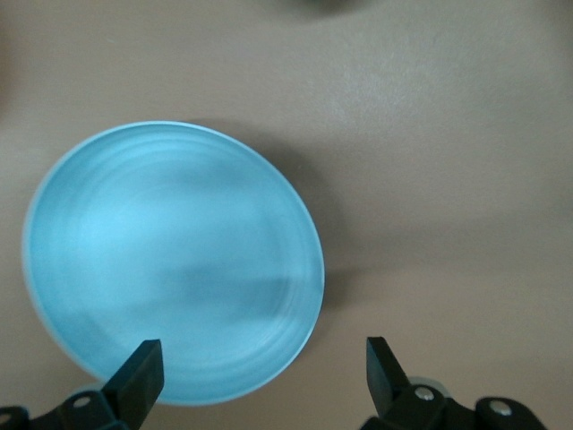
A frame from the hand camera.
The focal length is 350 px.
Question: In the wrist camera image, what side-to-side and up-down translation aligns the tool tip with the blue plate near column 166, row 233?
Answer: Lining the jaws up with the blue plate requires a translation of 7.5 cm left and 3.8 cm up.

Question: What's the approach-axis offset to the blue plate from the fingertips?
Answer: To be level with the blue plate, the gripper must still advance 8.5 cm.

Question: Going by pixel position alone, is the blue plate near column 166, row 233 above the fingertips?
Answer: Yes.

